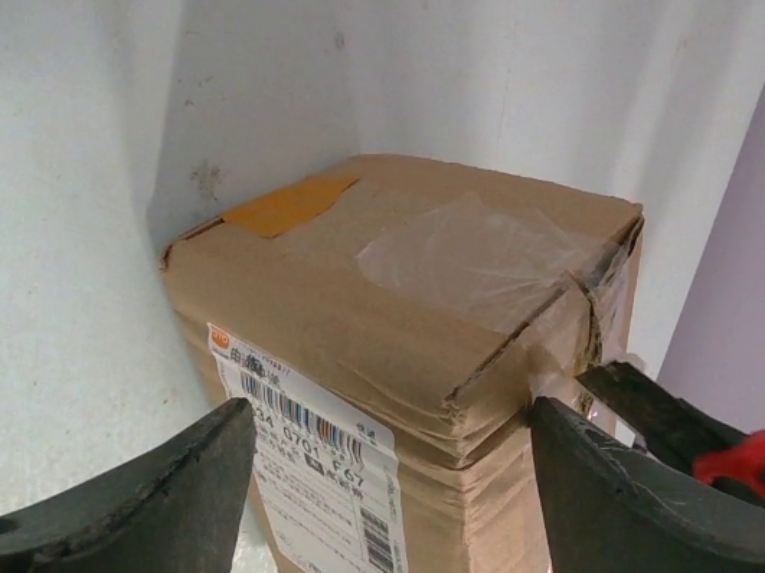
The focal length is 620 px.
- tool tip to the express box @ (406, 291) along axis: 0.028 meters
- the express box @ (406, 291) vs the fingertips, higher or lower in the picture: higher
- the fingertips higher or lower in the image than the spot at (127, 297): lower
